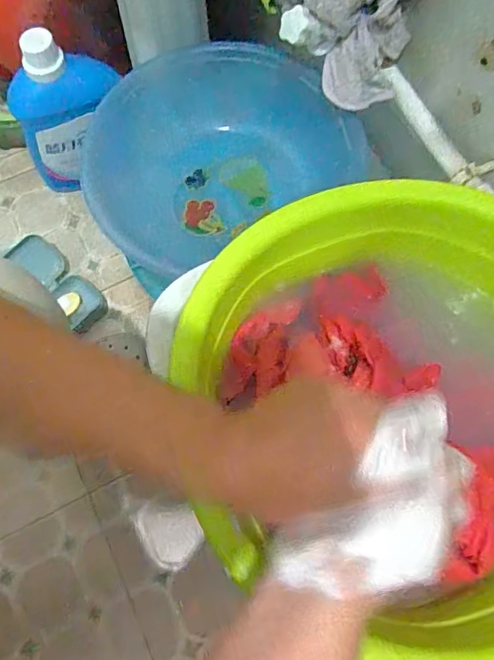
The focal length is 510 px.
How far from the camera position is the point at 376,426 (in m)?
0.264

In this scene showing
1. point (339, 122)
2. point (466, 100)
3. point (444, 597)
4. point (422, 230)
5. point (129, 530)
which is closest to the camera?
point (444, 597)

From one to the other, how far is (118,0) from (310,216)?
68.3cm

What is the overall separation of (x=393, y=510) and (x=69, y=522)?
0.624m

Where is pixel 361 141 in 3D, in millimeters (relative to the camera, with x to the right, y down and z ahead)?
(150, -255, 689)

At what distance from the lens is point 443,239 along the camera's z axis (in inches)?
17.15

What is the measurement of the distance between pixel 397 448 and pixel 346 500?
3.6 cm

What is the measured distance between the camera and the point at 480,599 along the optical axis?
0.373 meters

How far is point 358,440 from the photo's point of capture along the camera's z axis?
0.260 m

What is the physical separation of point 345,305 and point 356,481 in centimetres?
24.1

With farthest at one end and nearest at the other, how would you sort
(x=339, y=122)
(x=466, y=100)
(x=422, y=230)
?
(x=339, y=122), (x=466, y=100), (x=422, y=230)

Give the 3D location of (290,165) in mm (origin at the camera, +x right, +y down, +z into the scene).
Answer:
(58, -239, 730)

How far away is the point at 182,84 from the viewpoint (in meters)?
0.664

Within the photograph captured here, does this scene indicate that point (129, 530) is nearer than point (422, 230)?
No

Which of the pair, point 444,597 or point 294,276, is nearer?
point 444,597

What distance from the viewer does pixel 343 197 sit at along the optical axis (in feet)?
1.376

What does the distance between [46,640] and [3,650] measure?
5.8cm

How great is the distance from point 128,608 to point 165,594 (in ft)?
0.187

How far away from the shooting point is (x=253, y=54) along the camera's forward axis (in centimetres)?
60.3

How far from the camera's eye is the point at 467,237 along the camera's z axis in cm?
43.0

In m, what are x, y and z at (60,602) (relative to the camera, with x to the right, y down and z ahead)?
(-0.269, 0.386, 0.727)

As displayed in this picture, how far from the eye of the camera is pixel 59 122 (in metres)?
0.751

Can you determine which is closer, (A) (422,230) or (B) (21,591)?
(A) (422,230)
